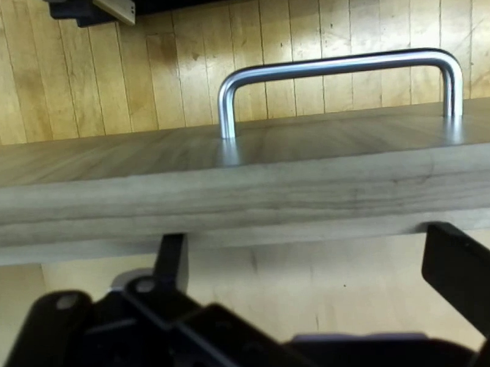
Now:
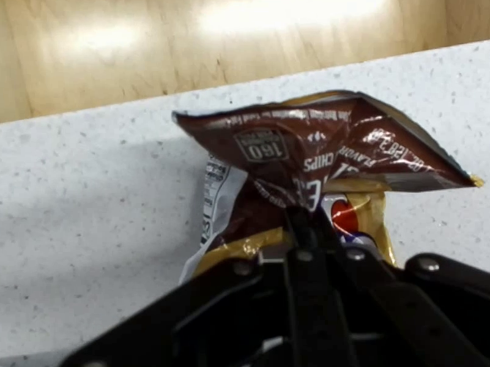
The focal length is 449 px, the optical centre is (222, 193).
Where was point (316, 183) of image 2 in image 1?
out of view
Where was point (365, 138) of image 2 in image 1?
out of view
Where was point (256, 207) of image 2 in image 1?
out of view
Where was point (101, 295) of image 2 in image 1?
out of view
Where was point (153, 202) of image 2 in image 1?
out of view
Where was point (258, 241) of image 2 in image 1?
out of view
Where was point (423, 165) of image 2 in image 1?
out of view
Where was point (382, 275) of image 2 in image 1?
on the gripper
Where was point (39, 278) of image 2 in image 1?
out of view
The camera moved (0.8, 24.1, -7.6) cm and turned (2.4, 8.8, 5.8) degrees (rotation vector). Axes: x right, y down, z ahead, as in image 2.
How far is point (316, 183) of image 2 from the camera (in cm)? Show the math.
Match in image 1: out of view, so can't triangulate
Depth by eye ≈ 15.2 cm
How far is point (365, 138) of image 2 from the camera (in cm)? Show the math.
Match in image 1: out of view, so can't triangulate
Depth by eye ≈ 15.4 cm
